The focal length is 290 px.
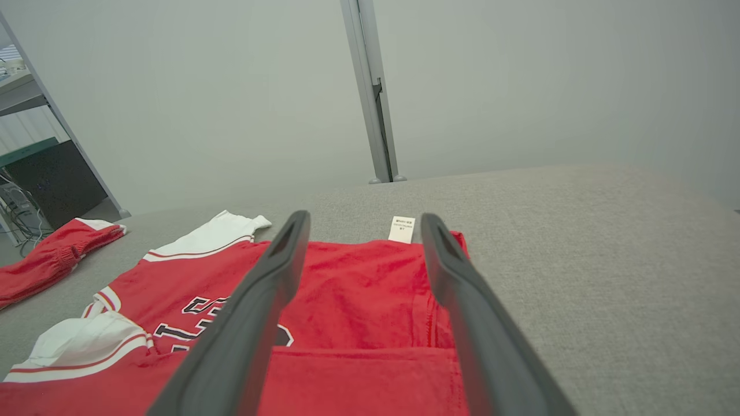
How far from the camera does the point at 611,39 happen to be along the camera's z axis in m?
0.54

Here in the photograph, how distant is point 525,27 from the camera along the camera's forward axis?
0.56 m

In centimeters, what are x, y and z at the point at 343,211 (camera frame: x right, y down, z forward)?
(-3.5, 1.1, 40.3)

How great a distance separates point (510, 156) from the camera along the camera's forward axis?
0.69m

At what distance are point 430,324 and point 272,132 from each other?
0.70 meters

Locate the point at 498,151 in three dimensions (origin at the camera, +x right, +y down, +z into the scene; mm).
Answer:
(322, -131, 691)

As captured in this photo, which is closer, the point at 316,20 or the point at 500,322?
the point at 500,322

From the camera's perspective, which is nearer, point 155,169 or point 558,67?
point 558,67

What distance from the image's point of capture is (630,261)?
0.24 meters

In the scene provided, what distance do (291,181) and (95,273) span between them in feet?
1.63

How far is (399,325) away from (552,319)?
4.53 inches

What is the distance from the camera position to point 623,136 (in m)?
0.62

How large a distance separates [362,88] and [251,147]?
1.179 feet

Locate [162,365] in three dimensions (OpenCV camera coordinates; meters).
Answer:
(-0.173, 0.136, 0.228)

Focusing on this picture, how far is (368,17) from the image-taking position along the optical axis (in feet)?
1.96

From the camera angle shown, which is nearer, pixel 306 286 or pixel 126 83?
pixel 306 286

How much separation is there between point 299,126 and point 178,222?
375 mm

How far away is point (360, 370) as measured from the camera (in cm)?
18.8

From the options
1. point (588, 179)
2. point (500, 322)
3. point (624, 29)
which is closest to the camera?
point (500, 322)

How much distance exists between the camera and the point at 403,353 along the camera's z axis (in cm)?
19.1

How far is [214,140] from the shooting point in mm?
807

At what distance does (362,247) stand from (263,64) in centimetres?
59.2

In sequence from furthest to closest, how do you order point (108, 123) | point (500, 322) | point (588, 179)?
1. point (108, 123)
2. point (588, 179)
3. point (500, 322)
